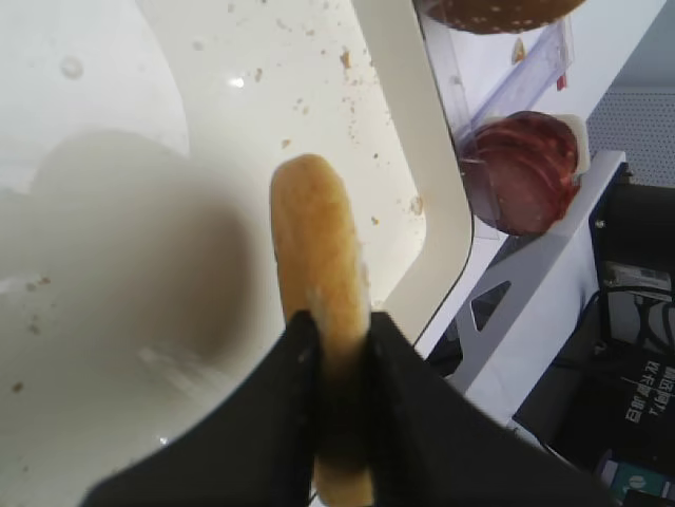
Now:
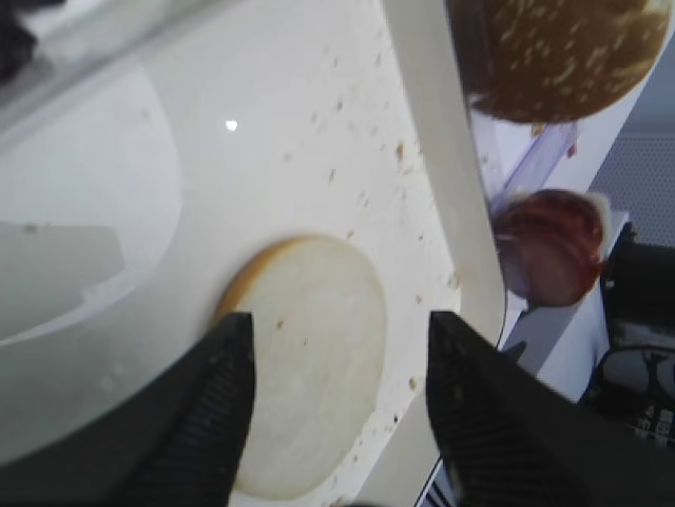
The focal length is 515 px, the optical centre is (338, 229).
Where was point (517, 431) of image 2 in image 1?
on the gripper
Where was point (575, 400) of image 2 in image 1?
[558, 345]
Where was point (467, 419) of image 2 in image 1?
on the gripper
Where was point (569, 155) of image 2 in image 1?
[558, 87]
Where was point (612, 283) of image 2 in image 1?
[602, 223]
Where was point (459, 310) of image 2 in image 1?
[424, 239]
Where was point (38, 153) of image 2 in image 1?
out of view
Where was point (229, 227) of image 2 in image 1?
[130, 121]
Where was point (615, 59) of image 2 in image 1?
out of view
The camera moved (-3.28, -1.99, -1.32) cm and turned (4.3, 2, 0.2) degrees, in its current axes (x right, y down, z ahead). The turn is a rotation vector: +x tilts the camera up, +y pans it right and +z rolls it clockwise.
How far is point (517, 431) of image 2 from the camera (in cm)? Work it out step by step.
In image 1: it moves with the camera, so can't triangulate
Estimated depth ≈ 6.9 cm
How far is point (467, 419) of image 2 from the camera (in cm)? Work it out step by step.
In image 1: it moves with the camera, so can't triangulate
Estimated depth ≈ 9.2 cm
